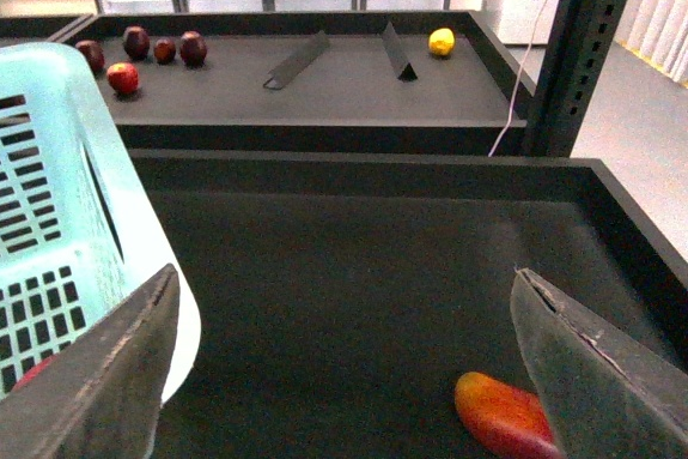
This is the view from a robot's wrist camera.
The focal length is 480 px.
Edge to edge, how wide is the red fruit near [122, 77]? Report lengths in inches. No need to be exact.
3 inches
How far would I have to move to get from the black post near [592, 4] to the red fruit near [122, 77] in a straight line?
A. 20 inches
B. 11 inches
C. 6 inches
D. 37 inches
D.
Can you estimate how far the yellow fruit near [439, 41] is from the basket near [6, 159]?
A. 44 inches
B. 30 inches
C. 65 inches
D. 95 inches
A.
